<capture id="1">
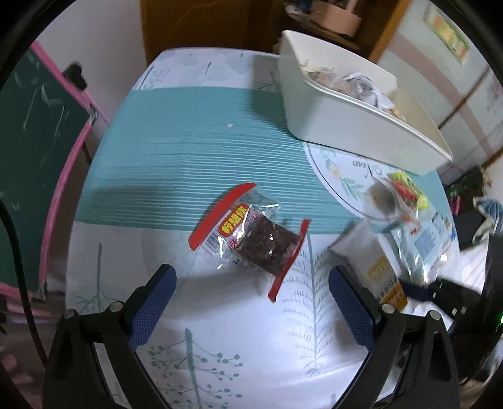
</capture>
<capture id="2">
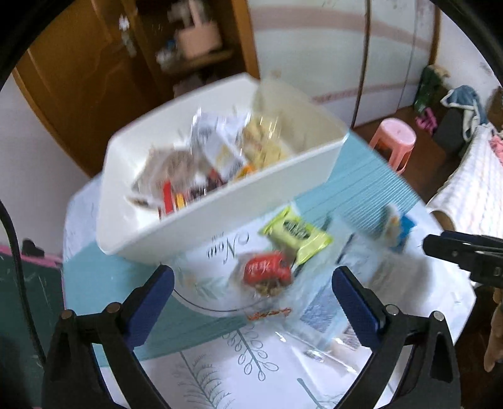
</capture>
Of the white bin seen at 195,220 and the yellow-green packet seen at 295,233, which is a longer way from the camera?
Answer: yellow-green packet
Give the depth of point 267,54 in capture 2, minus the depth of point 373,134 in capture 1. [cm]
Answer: 39.7
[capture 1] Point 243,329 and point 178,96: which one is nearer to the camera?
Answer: point 243,329
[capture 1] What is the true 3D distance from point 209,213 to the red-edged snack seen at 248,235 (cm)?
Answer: 4.5
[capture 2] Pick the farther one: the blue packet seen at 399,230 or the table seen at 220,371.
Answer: blue packet
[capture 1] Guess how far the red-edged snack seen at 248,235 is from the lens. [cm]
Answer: 15.8
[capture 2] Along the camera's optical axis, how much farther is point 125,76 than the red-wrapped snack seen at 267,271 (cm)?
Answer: 61.2
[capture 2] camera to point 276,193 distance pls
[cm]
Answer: 21.1
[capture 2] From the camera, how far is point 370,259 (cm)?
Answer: 17.1
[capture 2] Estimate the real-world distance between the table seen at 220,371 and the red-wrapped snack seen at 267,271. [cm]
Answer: 13.8
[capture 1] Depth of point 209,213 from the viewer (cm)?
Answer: 17.6
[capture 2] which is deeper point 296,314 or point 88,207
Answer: point 88,207
